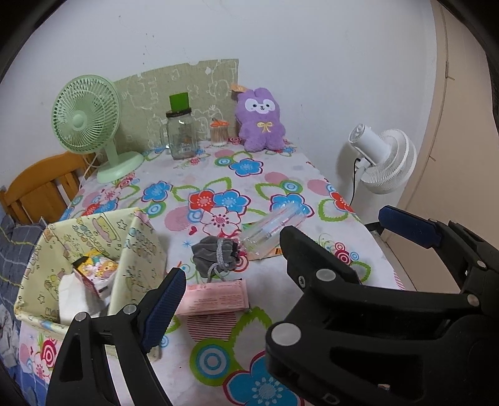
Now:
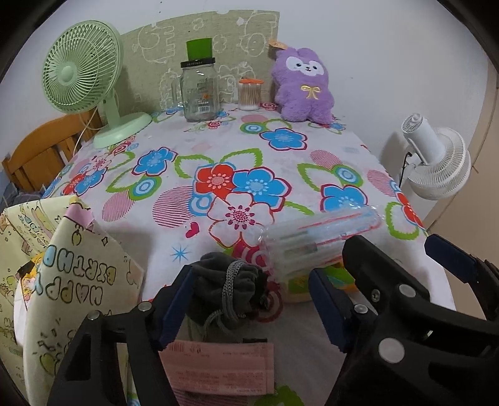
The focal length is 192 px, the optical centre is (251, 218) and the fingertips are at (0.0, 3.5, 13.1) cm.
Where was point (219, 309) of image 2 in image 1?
[215, 263]
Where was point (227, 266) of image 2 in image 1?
[217, 240]
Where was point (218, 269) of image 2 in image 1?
[212, 242]
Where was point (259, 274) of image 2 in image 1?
[234, 243]
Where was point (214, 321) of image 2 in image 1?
[213, 270]
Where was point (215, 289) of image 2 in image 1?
[211, 253]
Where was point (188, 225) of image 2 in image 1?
[190, 228]
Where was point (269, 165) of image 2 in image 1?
[236, 188]
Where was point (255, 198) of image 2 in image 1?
[228, 209]
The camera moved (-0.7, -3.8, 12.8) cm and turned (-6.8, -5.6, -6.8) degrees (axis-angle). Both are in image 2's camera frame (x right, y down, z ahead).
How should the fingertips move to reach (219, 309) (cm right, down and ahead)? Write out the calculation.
In image 1: (215, 263)
Lens distortion: too large to triangulate
Estimated depth ~ 11.2 cm
Right of the camera ~ -2.0 cm
Down from the camera ~ 5.8 cm
Offset = (right, down, depth) - fingertips = (-2.0, 5.8, 11.2) - (0.0, 3.5, 13.1) = (-2.0, 2.3, -1.9) cm
Would the fingertips close on that exact spot? no
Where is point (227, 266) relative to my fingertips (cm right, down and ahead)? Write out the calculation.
In image 1: (217, 240)
Lens distortion: small
Corrected for the turn = (217, 240) rotated by (6.8, 5.6, 6.8) degrees = (235, 214)
Shift in y = 214 - 266 = -52 px
Pixels from centre = 214 - 218 = -4 px
Depth = (focal length * move down - pixels from centre * move ahead) / shift = (192 * (-3.8) - (-4) * 12.8) / (-52) = (-729.6 - (-51.2)) / (-52) = -678.4 / (-52) = 13.0 cm
Right of the camera = (x - centre x) * depth / focal length = (227 - 251) * 13.0 / 192 = -1.6 cm
Down from the camera = (y - centre y) * depth / focal length = (266 - 218) * 13.0 / 192 = 3.2 cm
Offset = (right, down, depth) - fingertips = (-1.6, 3.2, 13.0) - (0.0, 3.5, 13.1) = (-1.6, -0.3, -0.1) cm
Would the fingertips close on that exact spot? yes
